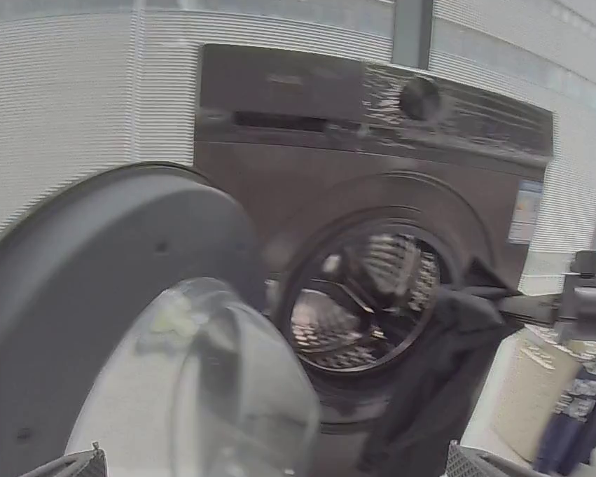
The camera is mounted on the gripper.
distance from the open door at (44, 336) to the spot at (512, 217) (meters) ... 0.65
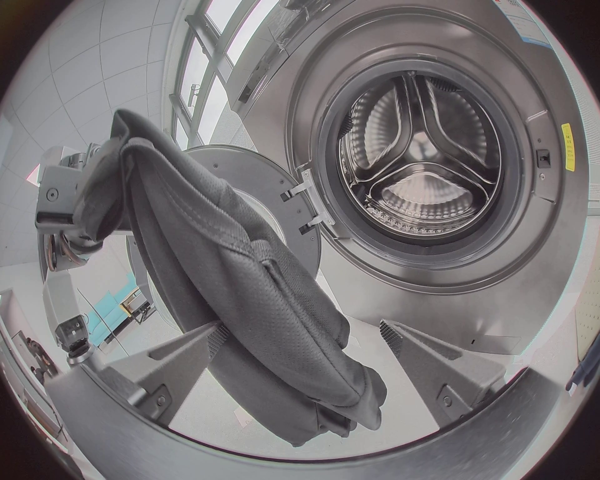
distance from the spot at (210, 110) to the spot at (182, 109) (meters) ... 1.06
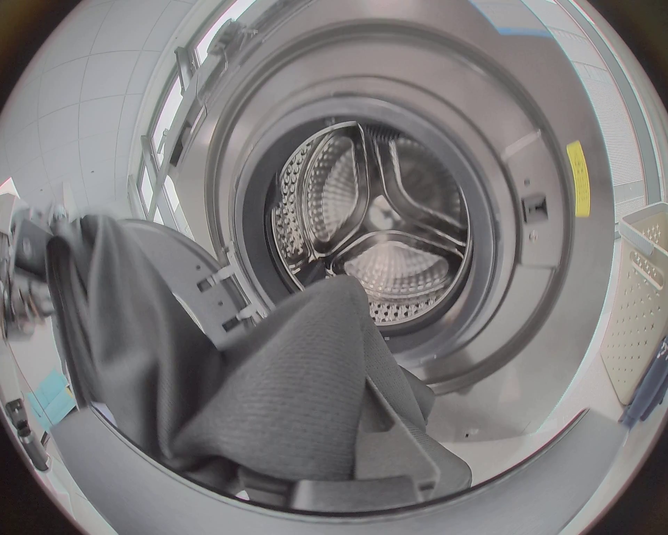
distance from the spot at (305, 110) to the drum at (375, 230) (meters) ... 0.35
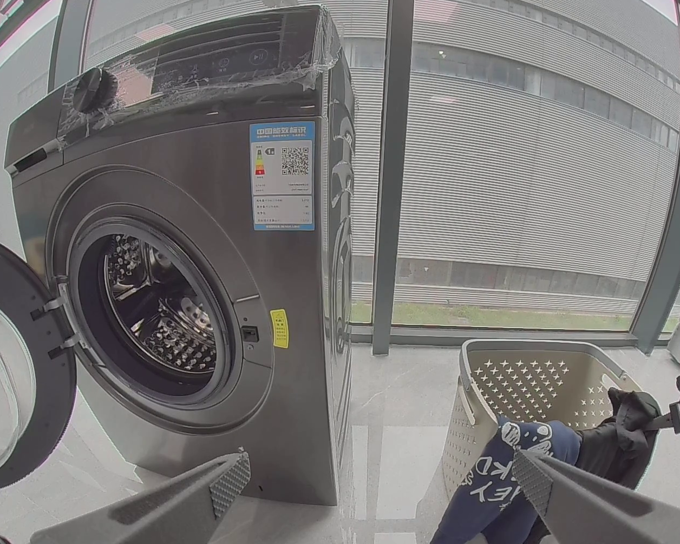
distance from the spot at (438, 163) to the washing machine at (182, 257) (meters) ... 0.93
